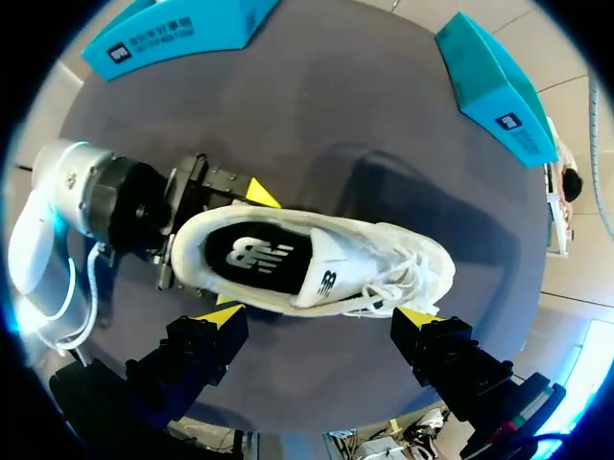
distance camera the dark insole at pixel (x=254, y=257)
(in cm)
It's 17.8 centimetres away.
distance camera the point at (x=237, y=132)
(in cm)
It's 20.6 centimetres away.
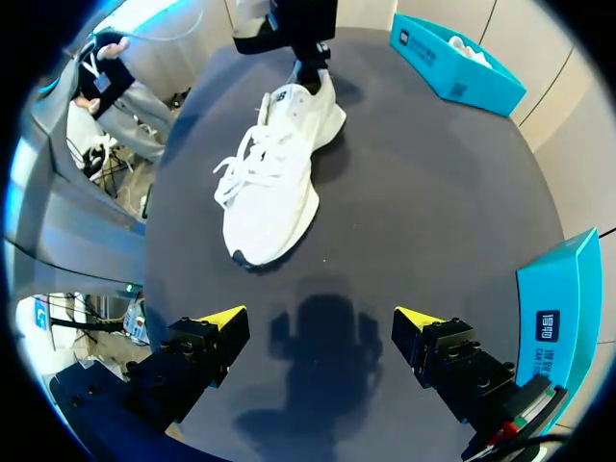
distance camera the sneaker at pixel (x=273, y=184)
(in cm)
It's 19.8 centimetres away.
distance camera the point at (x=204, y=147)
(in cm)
It's 30.5 centimetres away.
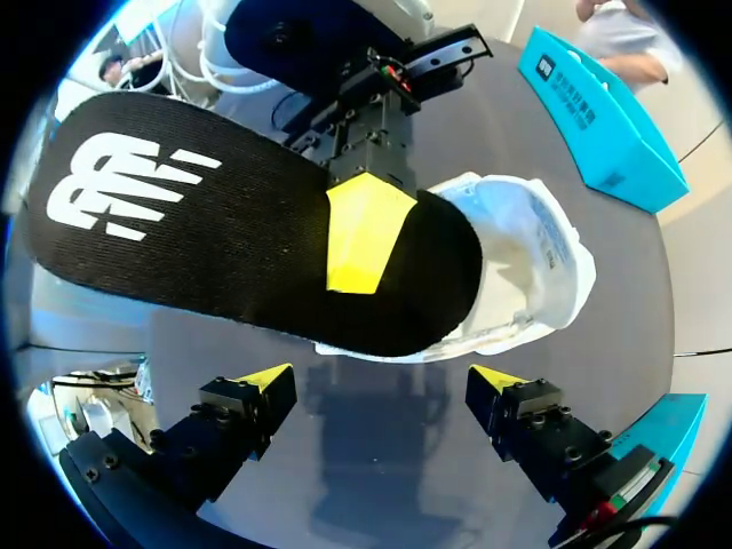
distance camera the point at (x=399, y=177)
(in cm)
It's 7.6 centimetres away.
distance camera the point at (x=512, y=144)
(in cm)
It's 26.2 centimetres away.
